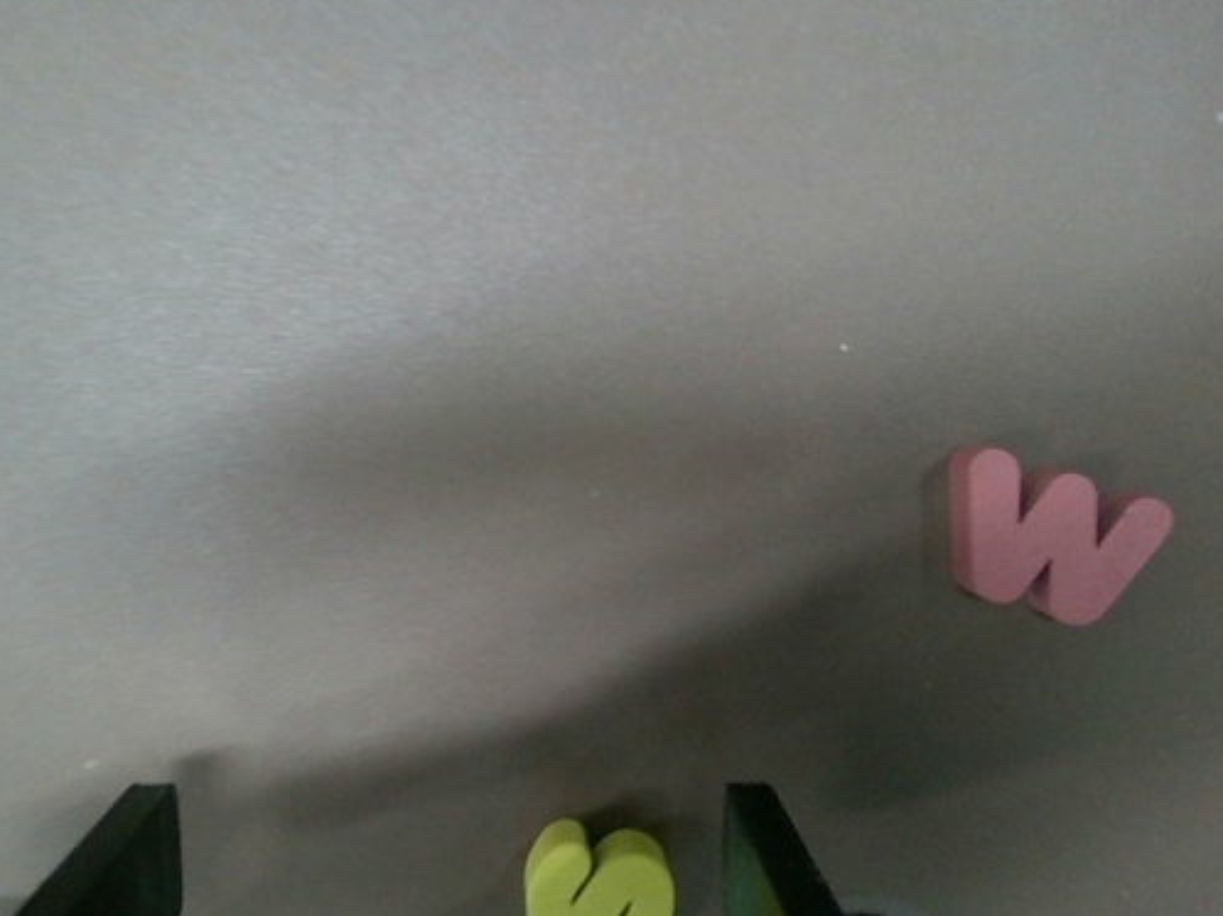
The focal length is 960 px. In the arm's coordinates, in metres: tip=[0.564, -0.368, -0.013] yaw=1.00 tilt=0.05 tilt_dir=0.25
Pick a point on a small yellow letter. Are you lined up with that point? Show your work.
Small yellow letter: at (612, 890)
Going straight down, the gripper lands at: (453, 805)
Gap right in the picture: about 0.026 m
Gap up in the picture: about -0.012 m
Picture right, in the arm's axes = (cos(yaw), sin(yaw)) = (cos(1.00), sin(1.00)) = (0.540, 0.841)
Picture up, in the arm's axes = (-sin(yaw), cos(yaw)) = (-0.841, 0.540)
Move = gap right * picture right + gap up * picture up = 0.026 * (0.540, 0.841) + (-0.012) * (-0.841, 0.540) = (0.024, 0.015) m
Target = tip + move = (0.564, -0.368) + (0.024, 0.015) = (0.588, -0.353) m
Distance to move = sqrt(0.024^2 + 0.015^2) = 0.028 m
Lined up (within 0.02 m)? 0.028 >= 0.02, so no
